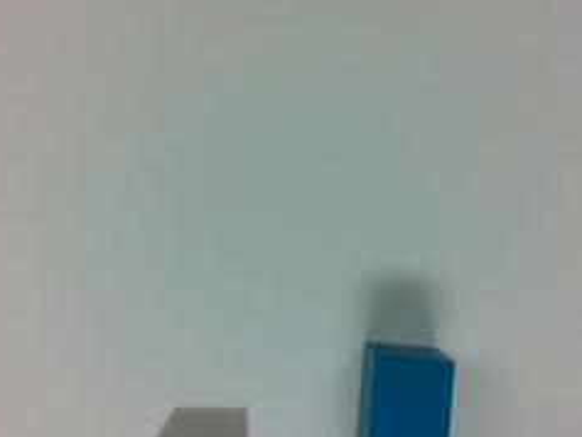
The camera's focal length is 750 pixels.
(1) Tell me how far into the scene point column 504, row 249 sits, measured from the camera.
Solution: About 297 millimeters from the camera.
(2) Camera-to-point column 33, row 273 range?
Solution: Around 297 millimeters.
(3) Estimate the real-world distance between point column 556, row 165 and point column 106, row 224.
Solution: The distance is about 177 millimeters.
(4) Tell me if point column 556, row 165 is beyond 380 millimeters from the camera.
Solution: No.
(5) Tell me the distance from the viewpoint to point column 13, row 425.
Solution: 299 millimeters or so.
